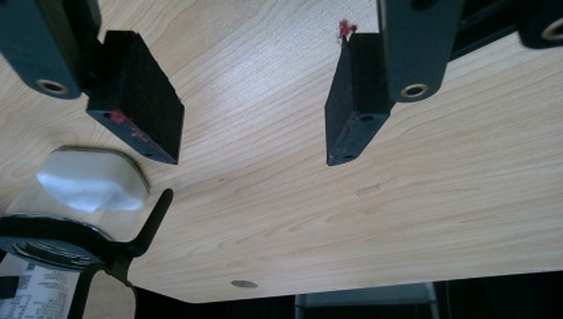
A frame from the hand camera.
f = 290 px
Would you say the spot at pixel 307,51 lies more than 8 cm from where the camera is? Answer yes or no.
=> yes
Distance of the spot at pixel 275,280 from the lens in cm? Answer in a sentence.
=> Along the camera's viewing axis, the spot at pixel 275,280 is 49.1 cm out.
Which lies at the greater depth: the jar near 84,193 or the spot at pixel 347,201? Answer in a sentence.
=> In terms of distance to the camera, between the jar near 84,193 and the spot at pixel 347,201 the larger belongs to the spot at pixel 347,201.
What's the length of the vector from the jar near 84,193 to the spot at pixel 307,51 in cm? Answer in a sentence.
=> The segment joining the jar near 84,193 and the spot at pixel 307,51 has a length of 19.8 cm.
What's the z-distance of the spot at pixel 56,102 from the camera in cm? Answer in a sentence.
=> The depth of the spot at pixel 56,102 is 20.3 cm.
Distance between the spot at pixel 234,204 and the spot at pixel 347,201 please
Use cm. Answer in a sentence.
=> The actual distance between the spot at pixel 234,204 and the spot at pixel 347,201 is close to 11.3 cm.
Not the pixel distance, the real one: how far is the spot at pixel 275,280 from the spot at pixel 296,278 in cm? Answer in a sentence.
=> The spot at pixel 275,280 and the spot at pixel 296,278 are 4.2 cm apart.
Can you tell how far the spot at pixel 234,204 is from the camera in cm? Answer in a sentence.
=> The spot at pixel 234,204 has a depth from the camera of 29.7 cm.
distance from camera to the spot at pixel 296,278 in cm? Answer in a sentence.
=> The spot at pixel 296,278 has a depth from the camera of 47.1 cm.
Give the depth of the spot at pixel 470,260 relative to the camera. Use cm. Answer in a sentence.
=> The distance from the camera to the spot at pixel 470,260 is 35.2 cm.
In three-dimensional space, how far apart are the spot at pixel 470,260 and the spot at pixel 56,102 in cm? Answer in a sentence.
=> The spot at pixel 470,260 and the spot at pixel 56,102 are 45.1 cm apart.
